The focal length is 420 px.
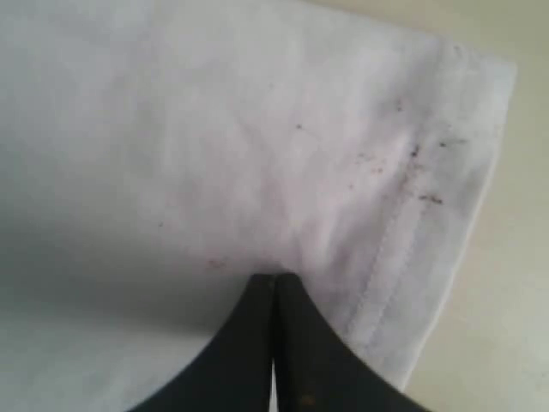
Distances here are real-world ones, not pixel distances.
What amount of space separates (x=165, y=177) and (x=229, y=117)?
0.080 feet

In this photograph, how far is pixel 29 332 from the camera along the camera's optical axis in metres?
0.120

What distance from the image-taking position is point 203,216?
0.391 feet

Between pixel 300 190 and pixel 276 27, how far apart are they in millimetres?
46

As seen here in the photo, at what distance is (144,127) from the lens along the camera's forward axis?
11.6 centimetres

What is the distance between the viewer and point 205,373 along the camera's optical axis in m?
0.071

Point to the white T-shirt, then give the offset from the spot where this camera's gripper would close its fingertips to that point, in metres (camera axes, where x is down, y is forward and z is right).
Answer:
(172, 147), offset (-0.043, -0.003, -0.027)

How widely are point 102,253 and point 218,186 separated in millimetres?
37

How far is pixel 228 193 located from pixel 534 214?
97 millimetres

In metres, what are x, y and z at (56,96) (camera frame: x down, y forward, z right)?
(-0.024, 0.115, -0.058)

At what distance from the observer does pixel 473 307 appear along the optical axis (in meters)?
0.134

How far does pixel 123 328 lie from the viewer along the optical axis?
0.121 meters

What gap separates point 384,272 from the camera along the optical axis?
0.405ft

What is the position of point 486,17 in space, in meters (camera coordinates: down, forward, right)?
(-0.051, 0.127, 0.064)

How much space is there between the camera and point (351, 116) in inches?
4.74
